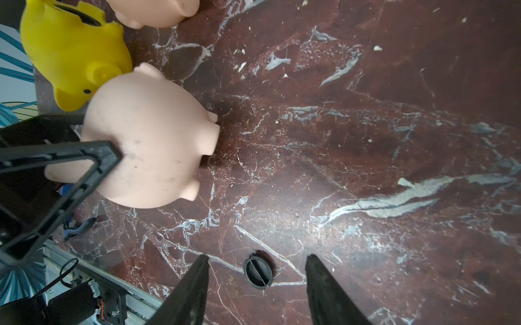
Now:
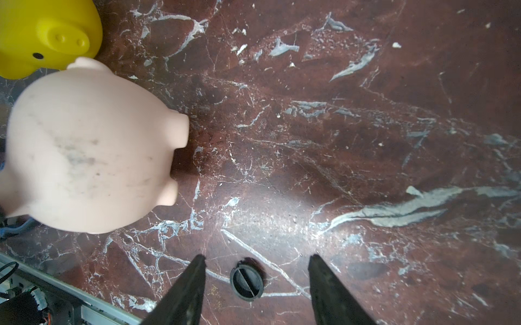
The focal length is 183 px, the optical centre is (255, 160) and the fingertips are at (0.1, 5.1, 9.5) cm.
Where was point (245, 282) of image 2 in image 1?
[257, 272]
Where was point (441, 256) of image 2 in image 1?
[437, 244]
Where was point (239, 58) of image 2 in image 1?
[241, 74]
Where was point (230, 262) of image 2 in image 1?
[243, 254]
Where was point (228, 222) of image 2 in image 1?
[240, 219]
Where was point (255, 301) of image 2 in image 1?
[267, 290]
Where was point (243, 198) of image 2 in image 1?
[251, 197]
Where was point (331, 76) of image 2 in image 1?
[320, 82]
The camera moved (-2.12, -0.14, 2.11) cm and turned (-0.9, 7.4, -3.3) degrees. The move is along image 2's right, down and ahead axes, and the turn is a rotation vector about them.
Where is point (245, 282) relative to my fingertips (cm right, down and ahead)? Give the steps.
Match in image 1: (257, 272)
Lens distortion: small
With the camera's turn undone = (257, 272) rotated by (0.9, -7.4, 3.3) degrees = (227, 268)
Shift in x = 227 - 245 = -18 px
Pixels from centre = 227 - 255 = -28 px
Depth = (focal length · move right - pixels from centre · move ahead) / shift = (183 · (-2.12) - (-28) · 2.11) / (-18) = (-387.96 - (-59.08)) / (-18) = -328.88 / (-18) = 18.3 cm
Right of the camera ≈ -1.0 cm
Down from the camera ≈ 11.4 cm
Offset = (right, down, depth) - fingertips = (-1.0, 11.4, 18.3) - (0.1, 5.1, 9.5) = (-1.1, 6.3, 8.8) cm
Is that point where the fingertips would close? no
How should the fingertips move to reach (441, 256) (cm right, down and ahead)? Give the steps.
Match in image 1: (437, 244)
Lens distortion: small
With the camera's turn undone = (437, 244) rotated by (0.9, -7.4, 3.3) degrees = (390, 240)
Shift in x = 390 - 441 = -51 px
Pixels from centre = 390 - 255 = 135 px
Depth = (focal length · move right - pixels from centre · move ahead) / shift = (183 · (-2.12) - 135 · 2.11) / (-51) = (-387.96 - 284.85) / (-51) = -672.81 / (-51) = 13.2 cm
Right of the camera ≈ 13.4 cm
Down from the camera ≈ 6.5 cm
Offset = (right, down, depth) - fingertips = (13.4, 6.5, 13.2) - (0.1, 5.1, 9.5) = (13.3, 1.4, 3.7) cm
Is that point where the fingertips would close? no
